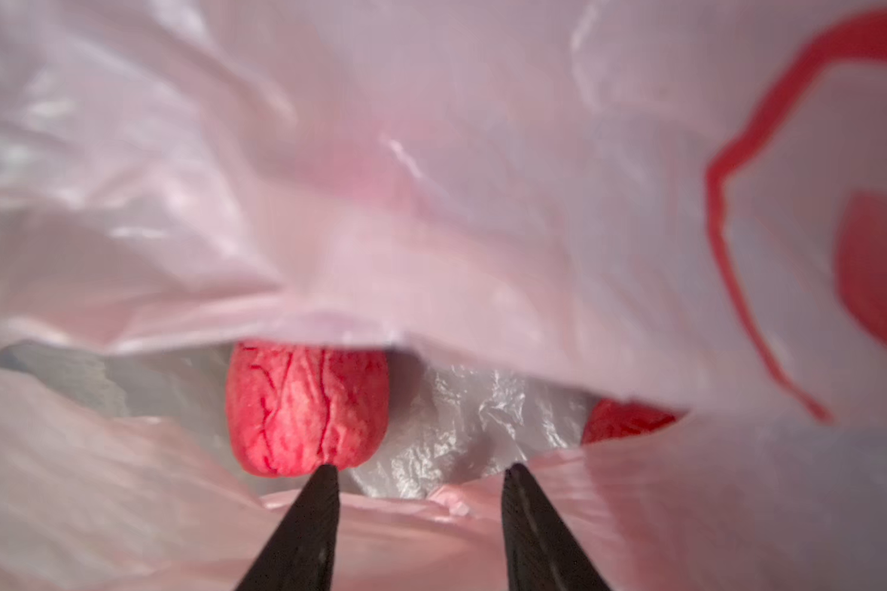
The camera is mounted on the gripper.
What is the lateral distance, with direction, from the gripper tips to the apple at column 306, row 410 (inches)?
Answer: left: 1.7
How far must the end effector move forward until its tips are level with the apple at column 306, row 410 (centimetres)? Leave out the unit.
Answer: 3.7
